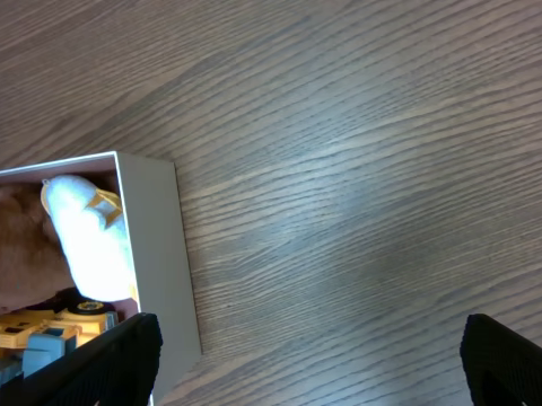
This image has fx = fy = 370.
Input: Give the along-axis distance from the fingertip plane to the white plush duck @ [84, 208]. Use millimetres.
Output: The white plush duck @ [84, 208]: 197 mm.
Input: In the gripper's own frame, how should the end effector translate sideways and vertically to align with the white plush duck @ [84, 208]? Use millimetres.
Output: To line the gripper up with the white plush duck @ [84, 208] in its own frame, it should move 183 mm to the left and 58 mm down.
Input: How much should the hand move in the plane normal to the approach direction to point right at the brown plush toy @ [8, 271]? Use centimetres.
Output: The in-plane displacement from the gripper axis to the brown plush toy @ [8, 271] amounts to 24.3 cm to the left and 10.4 cm down.
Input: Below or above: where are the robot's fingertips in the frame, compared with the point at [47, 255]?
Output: The robot's fingertips appear below the point at [47, 255] in the frame.
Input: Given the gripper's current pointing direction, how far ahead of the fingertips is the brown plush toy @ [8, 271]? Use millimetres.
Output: The brown plush toy @ [8, 271] is 172 mm ahead.
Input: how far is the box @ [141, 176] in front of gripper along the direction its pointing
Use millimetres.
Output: 202 mm ahead.
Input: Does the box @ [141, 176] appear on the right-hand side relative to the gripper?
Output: no
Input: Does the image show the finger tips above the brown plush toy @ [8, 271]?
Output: No.
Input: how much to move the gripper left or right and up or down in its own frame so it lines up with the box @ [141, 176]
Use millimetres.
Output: The alignment correction needed for the box @ [141, 176] in the end effector's frame is 132 mm to the left and 32 mm down.
